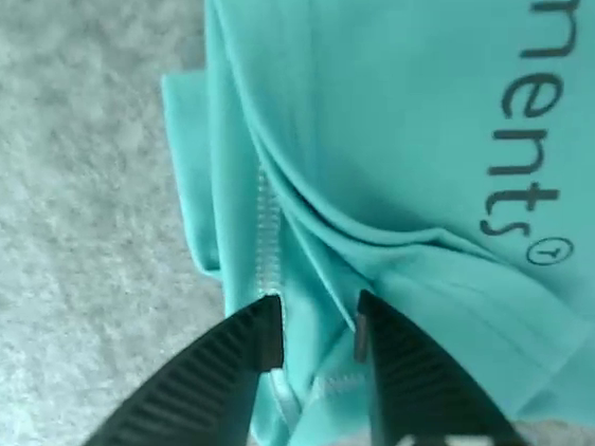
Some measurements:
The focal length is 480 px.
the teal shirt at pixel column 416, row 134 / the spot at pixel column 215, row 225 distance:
53 millimeters
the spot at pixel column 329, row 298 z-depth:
128 millimeters
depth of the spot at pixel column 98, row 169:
139 millimeters
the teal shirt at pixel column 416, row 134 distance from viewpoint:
109 millimeters
